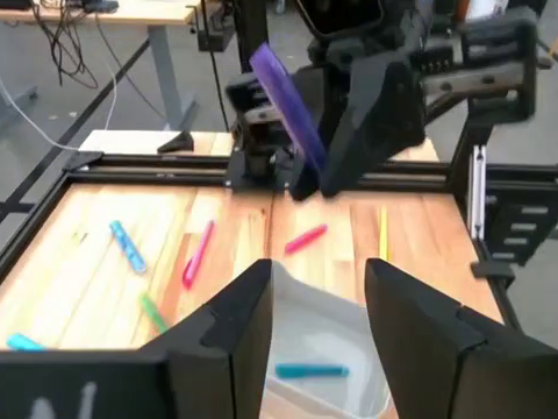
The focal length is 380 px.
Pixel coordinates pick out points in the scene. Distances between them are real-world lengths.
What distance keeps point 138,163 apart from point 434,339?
0.755m

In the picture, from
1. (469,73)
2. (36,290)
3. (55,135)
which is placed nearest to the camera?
(469,73)

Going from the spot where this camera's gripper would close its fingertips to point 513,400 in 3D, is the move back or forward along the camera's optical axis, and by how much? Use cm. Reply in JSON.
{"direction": "back", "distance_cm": 6.2}

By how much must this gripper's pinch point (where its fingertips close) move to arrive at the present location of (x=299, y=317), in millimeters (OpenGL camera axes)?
(15, -126, -400)

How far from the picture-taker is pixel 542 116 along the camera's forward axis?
2439 millimetres

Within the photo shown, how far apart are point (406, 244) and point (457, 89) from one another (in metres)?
0.433

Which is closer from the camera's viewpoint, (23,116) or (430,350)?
(430,350)

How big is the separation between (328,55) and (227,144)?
1.933 feet

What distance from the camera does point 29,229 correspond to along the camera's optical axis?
24.63 inches

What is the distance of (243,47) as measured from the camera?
55.2 cm

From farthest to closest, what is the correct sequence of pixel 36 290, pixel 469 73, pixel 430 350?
pixel 36 290, pixel 469 73, pixel 430 350

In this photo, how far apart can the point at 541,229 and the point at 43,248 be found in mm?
898

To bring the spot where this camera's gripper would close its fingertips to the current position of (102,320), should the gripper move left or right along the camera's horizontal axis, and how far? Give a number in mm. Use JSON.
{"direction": "left", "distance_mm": 253}

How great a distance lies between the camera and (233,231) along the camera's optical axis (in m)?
0.631

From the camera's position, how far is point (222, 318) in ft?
0.229

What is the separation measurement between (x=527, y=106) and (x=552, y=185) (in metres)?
0.607

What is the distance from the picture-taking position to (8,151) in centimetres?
226.2

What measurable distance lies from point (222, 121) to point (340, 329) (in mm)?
2067

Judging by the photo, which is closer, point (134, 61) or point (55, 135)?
point (55, 135)

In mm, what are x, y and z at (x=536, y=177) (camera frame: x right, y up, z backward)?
(488, 61, -696)

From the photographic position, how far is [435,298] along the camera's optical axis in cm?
7.8

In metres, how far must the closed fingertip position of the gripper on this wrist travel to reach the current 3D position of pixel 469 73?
0.153

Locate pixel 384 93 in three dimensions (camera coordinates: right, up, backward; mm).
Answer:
(55, 60, -195)

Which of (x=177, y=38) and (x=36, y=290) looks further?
(x=177, y=38)

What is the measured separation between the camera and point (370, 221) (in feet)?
2.109

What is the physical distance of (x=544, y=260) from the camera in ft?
5.180

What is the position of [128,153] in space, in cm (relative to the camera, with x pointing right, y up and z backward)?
(-31.1, 11.7, -78.5)
